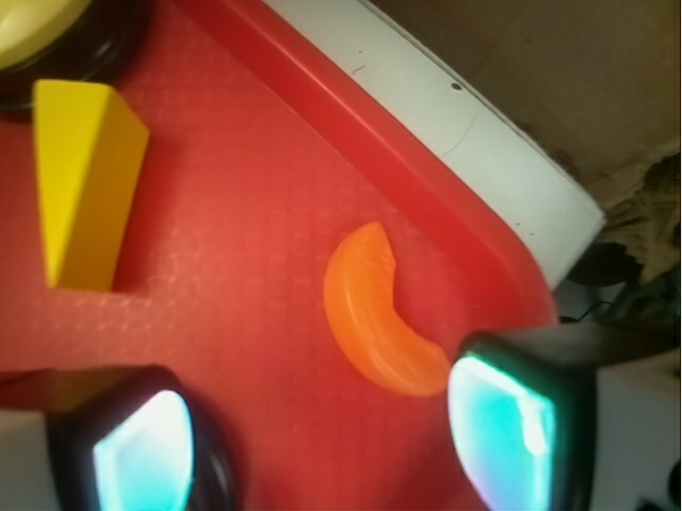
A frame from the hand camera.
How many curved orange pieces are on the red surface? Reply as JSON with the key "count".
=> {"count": 1}
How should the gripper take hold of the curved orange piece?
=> Gently, across its narrow middle
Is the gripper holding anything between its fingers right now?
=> No, there is nothing held between its fingers.
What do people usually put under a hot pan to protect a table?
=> A trivet or heatproof mat
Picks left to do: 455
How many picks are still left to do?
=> 455 picks
Is the spot at (336, 260) less than 6 cm from the camera? Answer yes or no.
=> No.
